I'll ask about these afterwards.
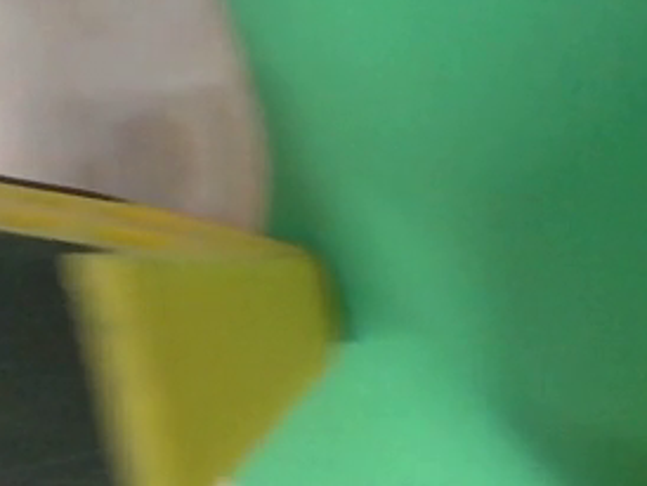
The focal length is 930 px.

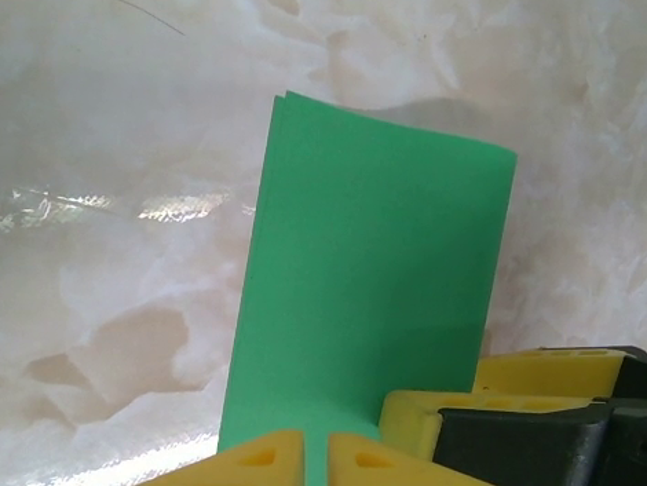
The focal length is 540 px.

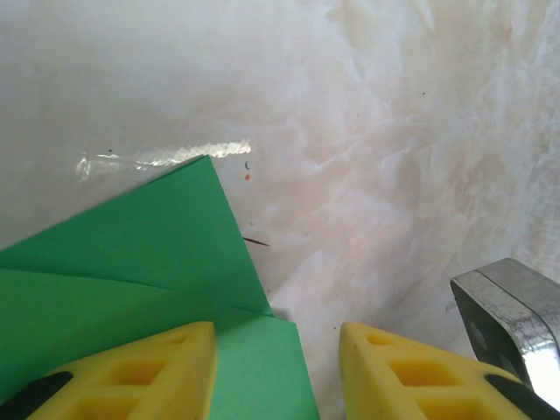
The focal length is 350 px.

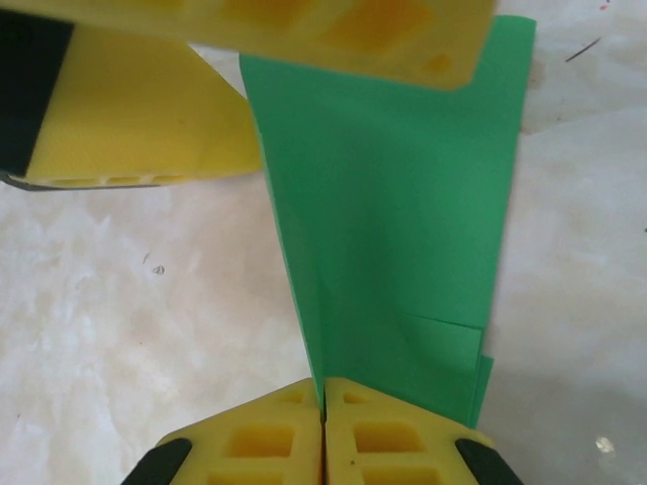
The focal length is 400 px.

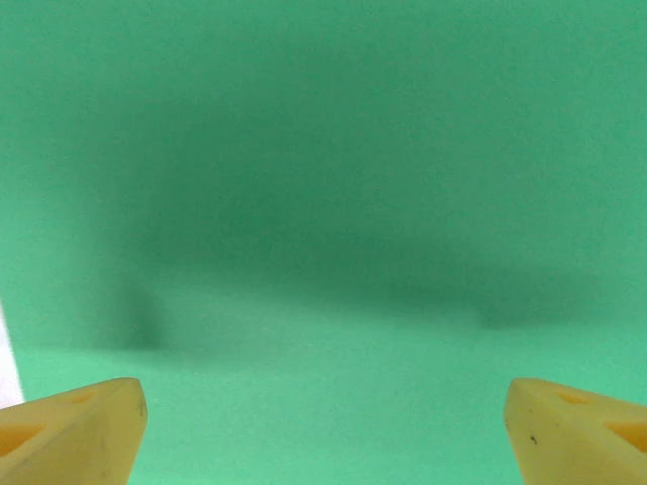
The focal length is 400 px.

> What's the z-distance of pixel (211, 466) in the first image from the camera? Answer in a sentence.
It's 3.8 inches away.
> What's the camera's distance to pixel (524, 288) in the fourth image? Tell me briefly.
Around 4.0 inches.
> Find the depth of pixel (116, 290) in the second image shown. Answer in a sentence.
It's roughly 5.3 inches from the lens.
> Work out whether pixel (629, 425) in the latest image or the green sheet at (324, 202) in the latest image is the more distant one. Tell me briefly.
the green sheet at (324, 202) in the latest image
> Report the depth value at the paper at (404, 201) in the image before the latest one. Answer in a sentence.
I'd say 4.6 inches.
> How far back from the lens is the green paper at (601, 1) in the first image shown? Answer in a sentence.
The camera is 3.7 inches from the green paper at (601, 1) in the first image shown.
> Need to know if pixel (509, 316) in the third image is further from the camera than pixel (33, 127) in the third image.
yes
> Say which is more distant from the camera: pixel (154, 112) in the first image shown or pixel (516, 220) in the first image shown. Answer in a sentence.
It's pixel (154, 112) in the first image shown.
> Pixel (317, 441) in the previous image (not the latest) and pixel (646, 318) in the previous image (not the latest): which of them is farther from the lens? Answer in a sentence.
Pixel (646, 318) in the previous image (not the latest) lies farther out.
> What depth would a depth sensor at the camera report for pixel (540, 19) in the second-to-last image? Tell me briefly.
Approximately 4.9 inches.
